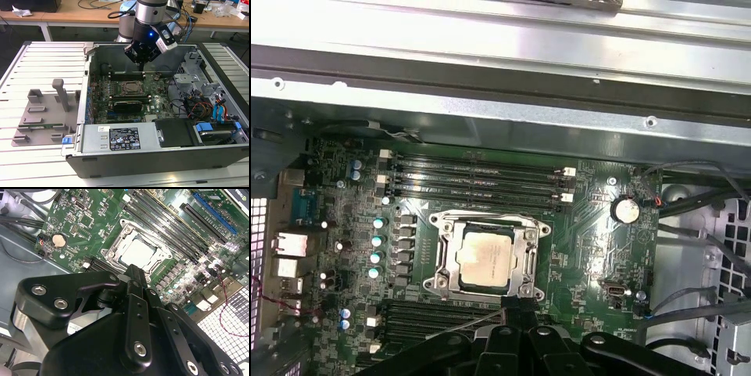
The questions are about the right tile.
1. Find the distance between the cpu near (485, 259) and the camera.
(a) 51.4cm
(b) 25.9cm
b
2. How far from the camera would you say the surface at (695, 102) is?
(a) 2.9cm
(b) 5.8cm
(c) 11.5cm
c
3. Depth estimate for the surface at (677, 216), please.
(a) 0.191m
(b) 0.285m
b
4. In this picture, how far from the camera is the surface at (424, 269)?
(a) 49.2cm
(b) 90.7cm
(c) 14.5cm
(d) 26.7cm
d
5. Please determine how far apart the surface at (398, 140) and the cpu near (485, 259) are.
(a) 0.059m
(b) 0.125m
b
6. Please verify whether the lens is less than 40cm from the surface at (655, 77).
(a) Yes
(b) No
a
